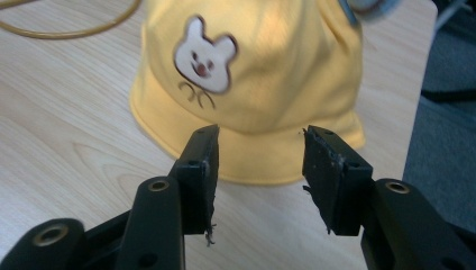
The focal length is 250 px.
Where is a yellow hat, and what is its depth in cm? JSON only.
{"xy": [250, 69], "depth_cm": 13.5}
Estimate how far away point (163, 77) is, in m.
0.170
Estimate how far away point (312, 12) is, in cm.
13.7
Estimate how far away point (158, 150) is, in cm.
19.7
